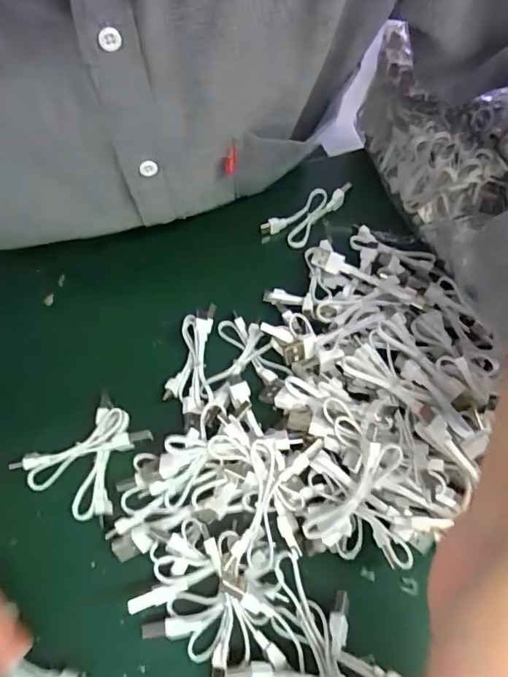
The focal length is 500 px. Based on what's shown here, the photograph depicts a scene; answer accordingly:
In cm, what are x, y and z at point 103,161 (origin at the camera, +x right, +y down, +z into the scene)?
(-9.1, -10.7, 30.4)

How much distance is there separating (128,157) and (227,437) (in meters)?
0.176

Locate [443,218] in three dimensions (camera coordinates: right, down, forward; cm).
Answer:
(12.3, -7.8, 32.9)

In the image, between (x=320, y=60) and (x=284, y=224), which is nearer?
(x=320, y=60)

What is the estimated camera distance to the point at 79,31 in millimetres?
242

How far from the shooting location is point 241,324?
0.346 m

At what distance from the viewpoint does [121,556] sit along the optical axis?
0.901 feet

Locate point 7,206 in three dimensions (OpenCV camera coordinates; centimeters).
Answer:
(-15.9, -8.5, 32.6)

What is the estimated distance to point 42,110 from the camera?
0.920ft

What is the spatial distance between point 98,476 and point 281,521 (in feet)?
0.366

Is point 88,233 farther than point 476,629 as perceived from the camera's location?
Yes

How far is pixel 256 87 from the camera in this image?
0.281 metres

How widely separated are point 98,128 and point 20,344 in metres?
0.178

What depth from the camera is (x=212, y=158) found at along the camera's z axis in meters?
0.319

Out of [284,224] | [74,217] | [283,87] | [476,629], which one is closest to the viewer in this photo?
[476,629]

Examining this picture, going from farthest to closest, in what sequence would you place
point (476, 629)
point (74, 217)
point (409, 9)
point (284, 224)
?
1. point (284, 224)
2. point (74, 217)
3. point (409, 9)
4. point (476, 629)

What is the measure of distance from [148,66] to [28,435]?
0.864ft

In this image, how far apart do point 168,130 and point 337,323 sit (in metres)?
0.153

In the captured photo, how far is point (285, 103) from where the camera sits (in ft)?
0.958

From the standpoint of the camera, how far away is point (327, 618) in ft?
0.818

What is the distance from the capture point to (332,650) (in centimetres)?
24.2

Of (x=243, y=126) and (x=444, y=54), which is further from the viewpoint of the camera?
(x=243, y=126)
